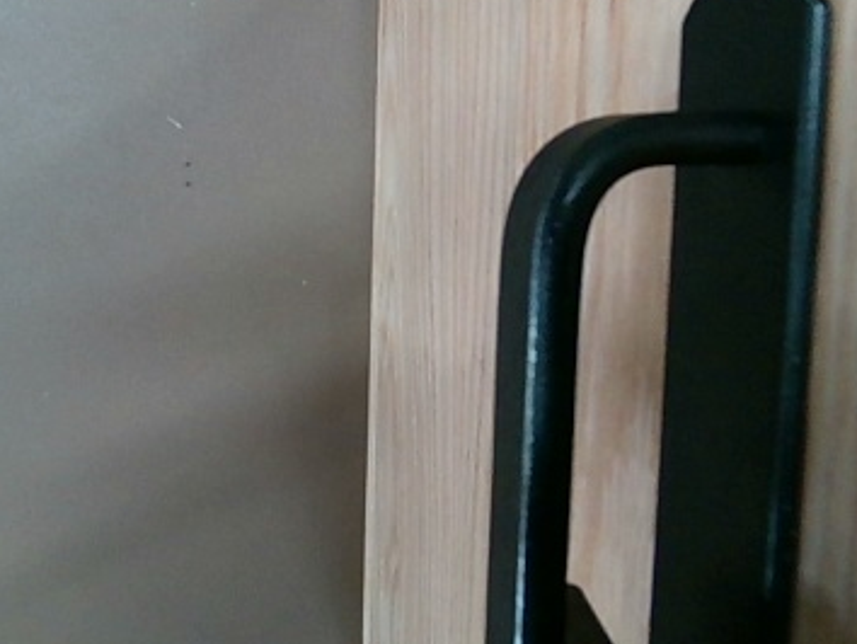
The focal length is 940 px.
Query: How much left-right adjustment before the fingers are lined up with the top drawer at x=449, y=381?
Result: right by 5.4 centimeters
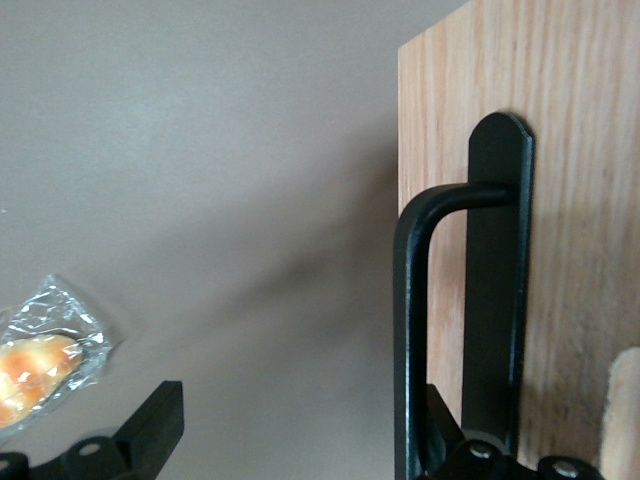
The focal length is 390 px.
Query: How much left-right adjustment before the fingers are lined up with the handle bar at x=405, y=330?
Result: right by 3.8 centimeters
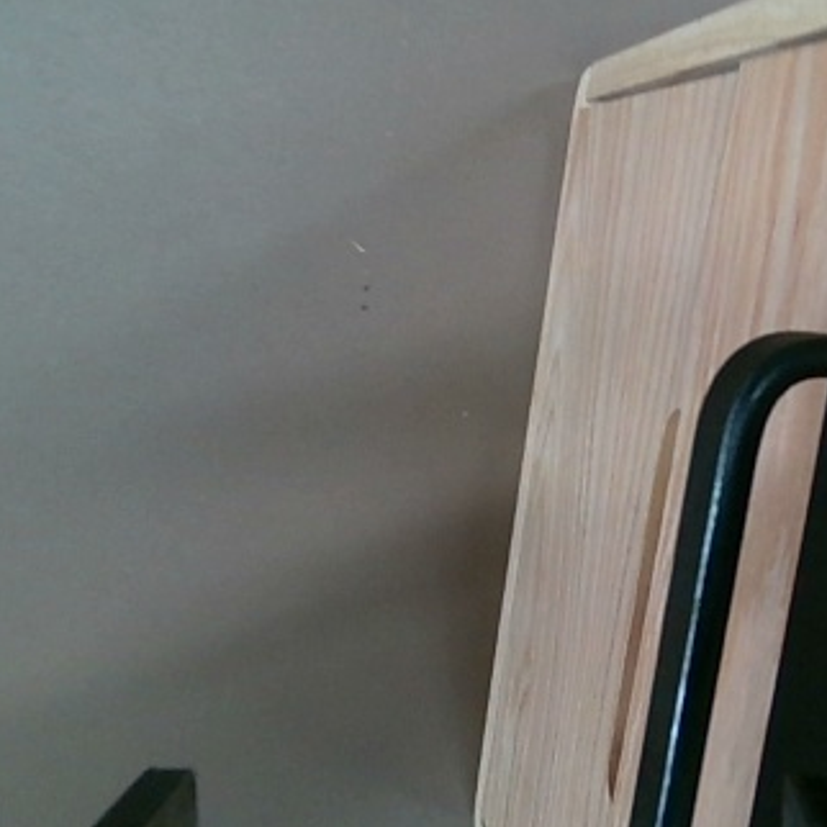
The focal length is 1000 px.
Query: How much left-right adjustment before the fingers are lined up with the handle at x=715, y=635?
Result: right by 3.8 centimeters
